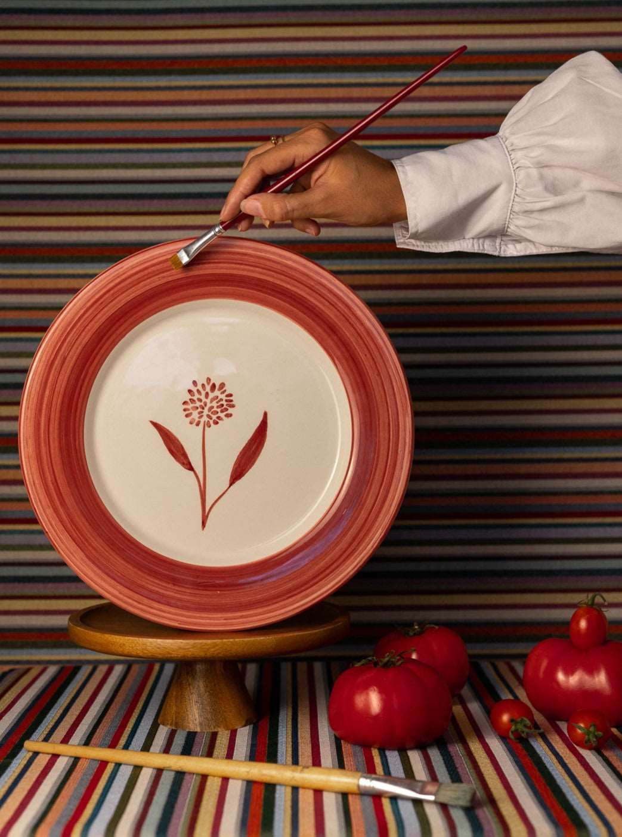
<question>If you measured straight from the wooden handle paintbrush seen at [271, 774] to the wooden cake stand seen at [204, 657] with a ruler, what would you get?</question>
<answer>9 cm</answer>
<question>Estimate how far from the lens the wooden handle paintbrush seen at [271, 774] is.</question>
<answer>84 cm</answer>
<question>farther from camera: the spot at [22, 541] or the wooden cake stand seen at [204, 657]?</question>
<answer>the spot at [22, 541]</answer>
